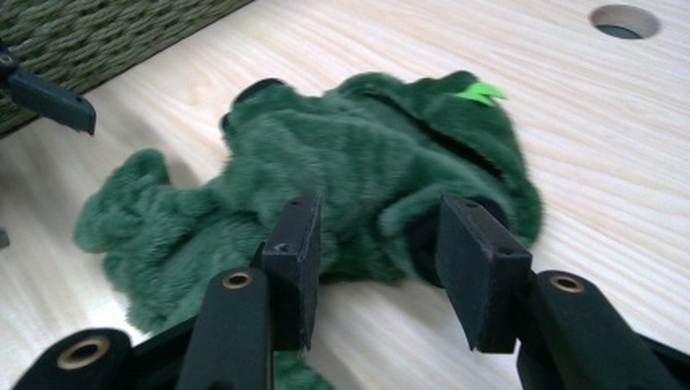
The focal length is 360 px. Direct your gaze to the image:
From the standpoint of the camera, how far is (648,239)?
7.16 inches

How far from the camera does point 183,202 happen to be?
17.6 centimetres

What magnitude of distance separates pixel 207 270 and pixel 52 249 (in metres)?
0.124

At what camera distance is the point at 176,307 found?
16.2 centimetres

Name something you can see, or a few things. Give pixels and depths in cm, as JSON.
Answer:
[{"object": "light green tag", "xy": [479, 91], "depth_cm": 19.9}]

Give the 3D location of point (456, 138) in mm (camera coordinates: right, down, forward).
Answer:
(58, -29, 182)

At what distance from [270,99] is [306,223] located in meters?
0.133

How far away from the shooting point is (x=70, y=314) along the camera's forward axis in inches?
7.40

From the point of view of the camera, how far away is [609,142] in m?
0.218

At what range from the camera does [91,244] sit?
0.600 ft

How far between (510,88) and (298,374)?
0.751 feet

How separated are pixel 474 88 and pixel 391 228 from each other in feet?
0.332

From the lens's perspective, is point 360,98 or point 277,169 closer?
point 277,169

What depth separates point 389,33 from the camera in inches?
11.77

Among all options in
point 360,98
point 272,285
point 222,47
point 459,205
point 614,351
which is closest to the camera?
point 614,351

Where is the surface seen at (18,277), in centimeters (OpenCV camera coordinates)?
(-18.8, 4.8, 20.3)

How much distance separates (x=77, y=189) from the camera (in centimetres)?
23.6

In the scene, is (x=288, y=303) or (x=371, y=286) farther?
(x=371, y=286)
